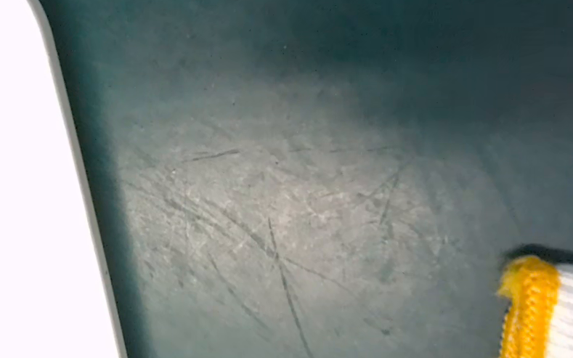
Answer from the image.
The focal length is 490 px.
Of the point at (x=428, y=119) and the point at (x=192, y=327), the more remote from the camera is the point at (x=192, y=327).
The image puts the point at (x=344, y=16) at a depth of 15.3 centimetres.
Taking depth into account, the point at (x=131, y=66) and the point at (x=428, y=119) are 9.8 centimetres apart.
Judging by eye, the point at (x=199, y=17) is 15.9 centimetres from the camera.
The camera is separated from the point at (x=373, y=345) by 18.5 centimetres.
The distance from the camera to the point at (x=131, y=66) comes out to 16.6 centimetres.
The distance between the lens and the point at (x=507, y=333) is 17.3 centimetres.
